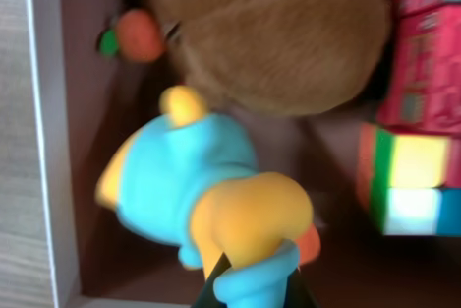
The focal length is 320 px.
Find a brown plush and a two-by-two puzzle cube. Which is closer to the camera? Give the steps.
Brown plush: at (276, 43), depth ≈ 10.6 cm
Two-by-two puzzle cube: at (428, 178), depth ≈ 14.2 cm
Comparison: 10.6 < 14.2
Closer: brown plush
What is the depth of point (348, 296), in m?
0.140
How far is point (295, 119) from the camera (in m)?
0.190
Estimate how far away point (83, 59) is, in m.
0.122
